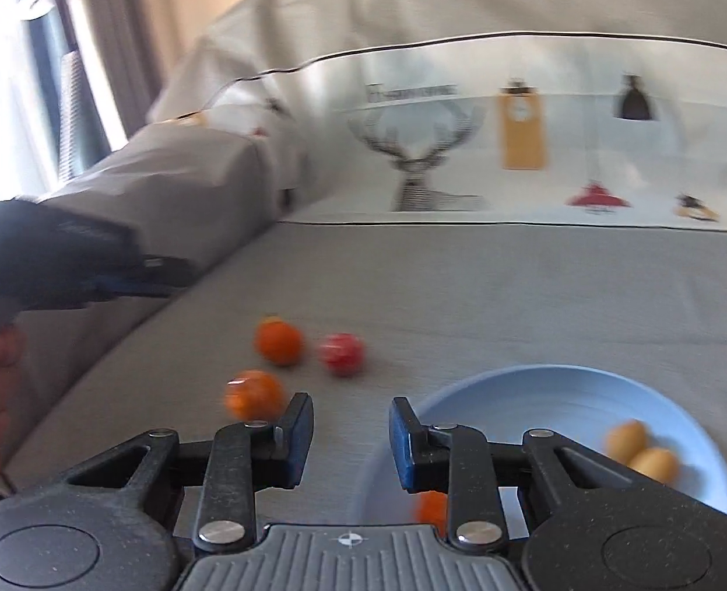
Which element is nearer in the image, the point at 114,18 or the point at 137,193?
the point at 137,193

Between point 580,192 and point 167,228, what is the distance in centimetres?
49.9

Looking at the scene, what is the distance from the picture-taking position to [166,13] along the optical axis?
0.819m

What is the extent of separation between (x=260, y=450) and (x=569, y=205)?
515 millimetres

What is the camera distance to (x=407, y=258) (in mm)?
463

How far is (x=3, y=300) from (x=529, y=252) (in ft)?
1.449

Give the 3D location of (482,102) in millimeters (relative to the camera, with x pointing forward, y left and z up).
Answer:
(549, -166, 268)

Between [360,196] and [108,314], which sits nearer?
[108,314]

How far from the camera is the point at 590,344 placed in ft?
0.990

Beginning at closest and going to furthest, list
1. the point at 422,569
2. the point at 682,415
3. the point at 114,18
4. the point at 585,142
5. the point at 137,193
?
the point at 422,569, the point at 682,415, the point at 137,193, the point at 585,142, the point at 114,18

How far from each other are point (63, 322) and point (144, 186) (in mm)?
163

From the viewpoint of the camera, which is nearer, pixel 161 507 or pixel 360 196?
pixel 161 507

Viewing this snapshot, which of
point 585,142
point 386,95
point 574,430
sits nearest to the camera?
point 574,430

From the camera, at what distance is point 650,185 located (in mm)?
478

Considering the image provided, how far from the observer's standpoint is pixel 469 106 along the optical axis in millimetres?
558

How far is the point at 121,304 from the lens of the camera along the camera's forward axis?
1.204ft

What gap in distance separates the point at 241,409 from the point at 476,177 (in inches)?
17.57

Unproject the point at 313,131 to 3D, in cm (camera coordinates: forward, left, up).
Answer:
(63.7, 7.5, 25.2)

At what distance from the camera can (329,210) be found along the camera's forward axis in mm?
616

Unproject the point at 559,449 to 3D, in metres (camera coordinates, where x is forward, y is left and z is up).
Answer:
(0.085, -0.043, -0.033)

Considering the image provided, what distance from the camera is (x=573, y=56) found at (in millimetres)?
474

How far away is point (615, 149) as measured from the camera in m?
0.493

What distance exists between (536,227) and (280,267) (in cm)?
29.6
